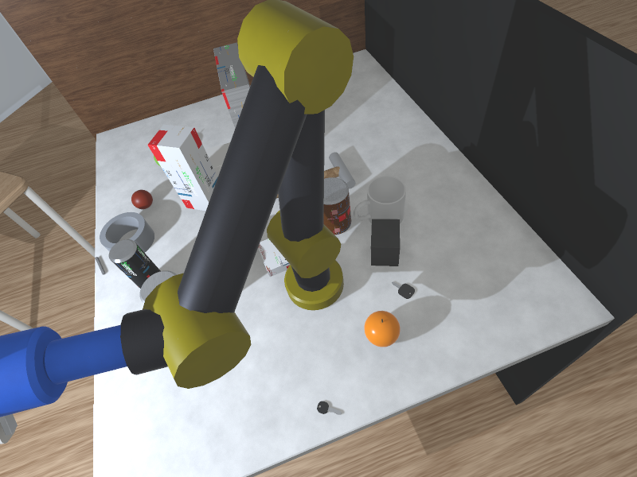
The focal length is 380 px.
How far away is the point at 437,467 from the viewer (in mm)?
1071

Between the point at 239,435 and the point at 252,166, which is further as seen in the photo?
the point at 239,435

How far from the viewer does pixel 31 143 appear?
2.268m

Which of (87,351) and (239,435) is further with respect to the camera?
(239,435)

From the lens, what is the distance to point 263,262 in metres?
0.817

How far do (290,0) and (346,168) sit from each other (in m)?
0.551

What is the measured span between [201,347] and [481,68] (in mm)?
735

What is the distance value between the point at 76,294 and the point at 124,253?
3.625 ft

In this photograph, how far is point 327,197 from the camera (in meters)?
0.756

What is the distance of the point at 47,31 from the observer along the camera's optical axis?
3.101 feet

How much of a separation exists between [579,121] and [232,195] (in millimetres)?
545

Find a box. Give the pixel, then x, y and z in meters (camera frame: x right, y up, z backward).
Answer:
(185, 164), at (-0.279, 0.156, -0.797)

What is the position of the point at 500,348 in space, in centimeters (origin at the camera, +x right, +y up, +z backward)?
(31.1, -18.9, -65.1)

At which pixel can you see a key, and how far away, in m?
[326,409], 0.626 m

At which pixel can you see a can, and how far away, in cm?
(336, 206), 75.6 cm

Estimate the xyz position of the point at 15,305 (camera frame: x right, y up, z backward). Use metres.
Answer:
(-1.260, -0.280, -1.583)

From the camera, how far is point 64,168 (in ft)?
6.851

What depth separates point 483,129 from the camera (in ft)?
2.694

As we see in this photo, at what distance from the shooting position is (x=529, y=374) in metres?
1.002

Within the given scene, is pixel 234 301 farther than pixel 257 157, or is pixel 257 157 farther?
pixel 234 301
